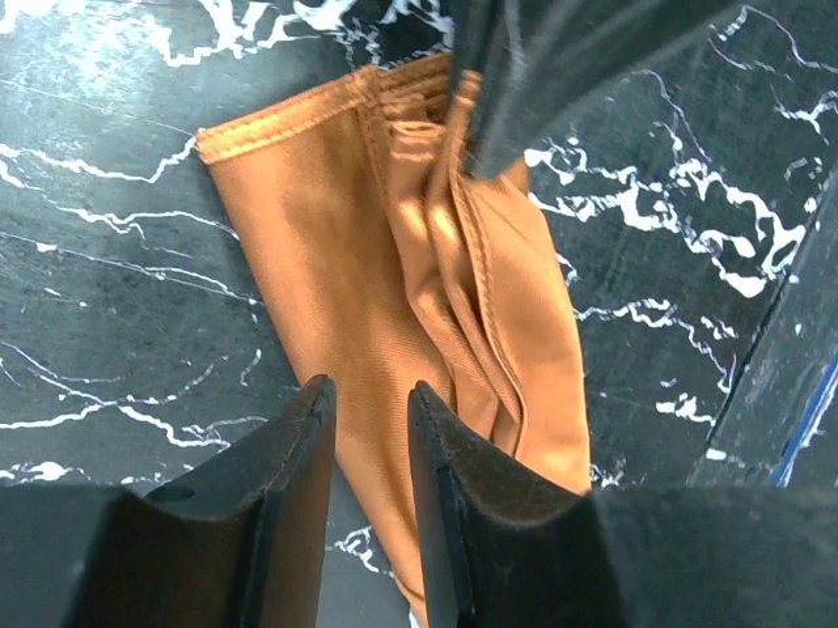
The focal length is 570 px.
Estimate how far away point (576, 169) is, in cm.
20.9
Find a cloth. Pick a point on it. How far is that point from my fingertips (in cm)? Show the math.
Where the fingertips would meet: at (368, 386), depth ≈ 14.9 cm
Cloth: at (401, 254), depth ≈ 16.0 cm
Forward = object depth − fingertip depth = 16.0 − 14.9 = 1.1 cm
Right of the fingertips ≈ 0.9 cm
Down from the fingertips ≈ -3.6 cm
Distance = √(forward² + right² + down²) = √(1.1² + 0.9² + (-3.6)²) = 3.9 cm
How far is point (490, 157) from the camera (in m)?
0.138
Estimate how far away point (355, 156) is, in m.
0.162
